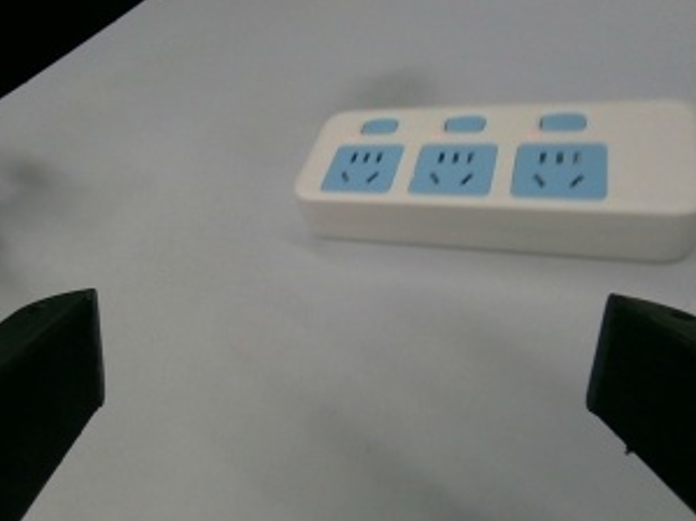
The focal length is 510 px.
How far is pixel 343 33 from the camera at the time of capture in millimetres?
399

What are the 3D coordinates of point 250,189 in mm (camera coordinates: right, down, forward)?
(-59, -43, 302)

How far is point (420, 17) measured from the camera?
0.384 meters

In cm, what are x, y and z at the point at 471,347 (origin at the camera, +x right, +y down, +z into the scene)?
(4.8, 3.4, 20.5)

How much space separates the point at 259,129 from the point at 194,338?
0.164 m

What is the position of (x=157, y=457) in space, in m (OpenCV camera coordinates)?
(-0.080, 0.083, 0.203)

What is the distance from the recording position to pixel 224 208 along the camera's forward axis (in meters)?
0.297

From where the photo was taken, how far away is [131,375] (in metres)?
0.233

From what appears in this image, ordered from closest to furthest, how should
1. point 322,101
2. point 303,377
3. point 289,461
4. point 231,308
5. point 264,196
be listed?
point 289,461 → point 303,377 → point 231,308 → point 264,196 → point 322,101

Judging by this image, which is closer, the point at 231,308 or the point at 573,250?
the point at 573,250

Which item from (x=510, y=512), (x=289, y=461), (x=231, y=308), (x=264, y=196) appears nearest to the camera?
(x=510, y=512)

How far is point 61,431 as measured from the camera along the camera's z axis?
7.4cm

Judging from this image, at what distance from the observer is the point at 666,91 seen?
27.1 cm

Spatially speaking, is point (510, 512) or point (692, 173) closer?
point (510, 512)

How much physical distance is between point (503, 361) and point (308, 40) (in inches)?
12.29

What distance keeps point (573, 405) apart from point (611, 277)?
0.058m

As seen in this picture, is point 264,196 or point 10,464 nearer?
point 10,464

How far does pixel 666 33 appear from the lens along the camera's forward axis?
0.303 metres

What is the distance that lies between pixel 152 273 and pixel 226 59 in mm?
231

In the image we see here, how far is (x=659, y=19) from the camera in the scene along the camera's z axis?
312 millimetres

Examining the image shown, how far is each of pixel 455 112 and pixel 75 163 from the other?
0.289m

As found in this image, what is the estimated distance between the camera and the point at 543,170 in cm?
21.8

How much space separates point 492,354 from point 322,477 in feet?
0.262
